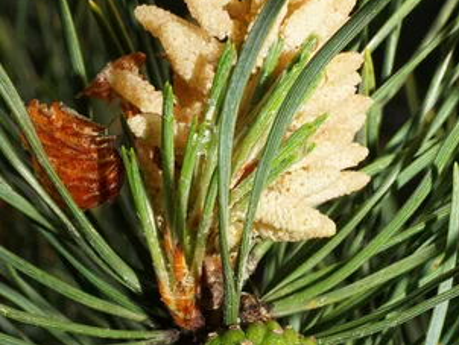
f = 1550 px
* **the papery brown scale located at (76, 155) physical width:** 1 cm.
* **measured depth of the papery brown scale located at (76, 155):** 20 cm.
